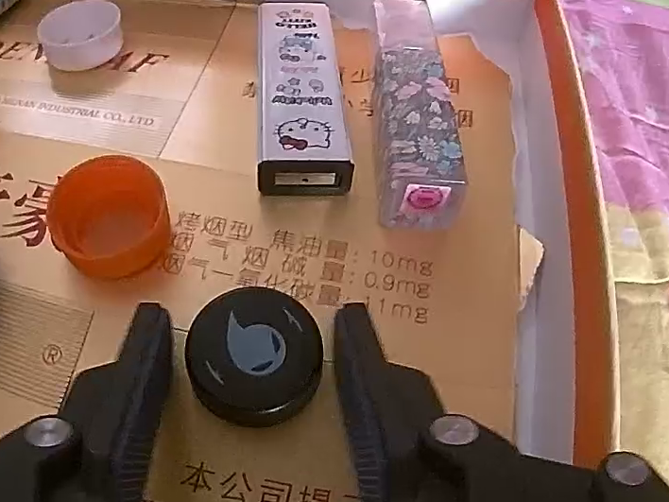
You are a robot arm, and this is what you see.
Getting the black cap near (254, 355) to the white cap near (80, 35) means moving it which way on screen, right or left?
Left
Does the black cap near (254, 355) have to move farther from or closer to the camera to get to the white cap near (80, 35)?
Farther
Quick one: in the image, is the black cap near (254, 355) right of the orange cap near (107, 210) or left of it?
Right
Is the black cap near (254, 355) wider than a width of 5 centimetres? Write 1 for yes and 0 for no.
0
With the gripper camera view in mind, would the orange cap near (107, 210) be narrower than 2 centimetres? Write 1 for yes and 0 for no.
0
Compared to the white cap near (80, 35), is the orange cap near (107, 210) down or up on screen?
Down
